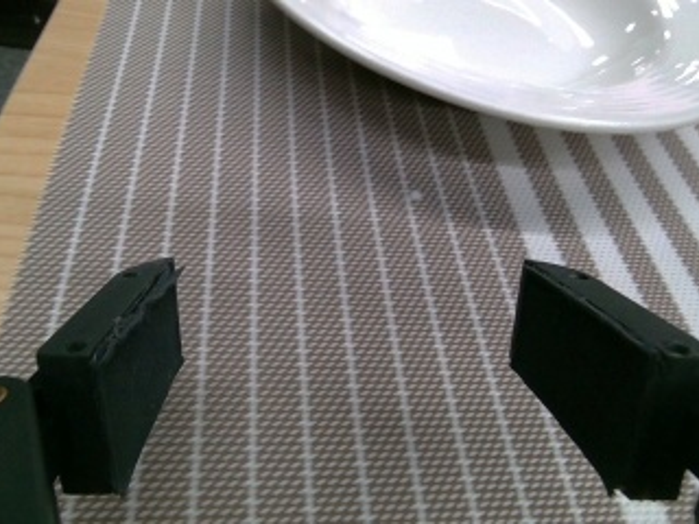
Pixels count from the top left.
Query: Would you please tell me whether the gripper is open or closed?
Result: The gripper is open, with a wide gap between its jaws.
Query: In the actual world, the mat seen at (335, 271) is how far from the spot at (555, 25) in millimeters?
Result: It comes to 190 millimeters.
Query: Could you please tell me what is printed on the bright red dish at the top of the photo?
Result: The dish is actually white, with no visible print.
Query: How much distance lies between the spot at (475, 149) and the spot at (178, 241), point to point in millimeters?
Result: Somewhere around 115 millimeters.
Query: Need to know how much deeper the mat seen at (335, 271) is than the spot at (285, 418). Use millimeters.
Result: Estimated 26 millimeters.
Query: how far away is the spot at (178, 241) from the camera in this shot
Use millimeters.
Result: Somewhere near 135 millimeters.
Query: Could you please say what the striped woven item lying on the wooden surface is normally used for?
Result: Protecting a table during meals.
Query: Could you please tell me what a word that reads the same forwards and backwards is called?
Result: A palindrome.
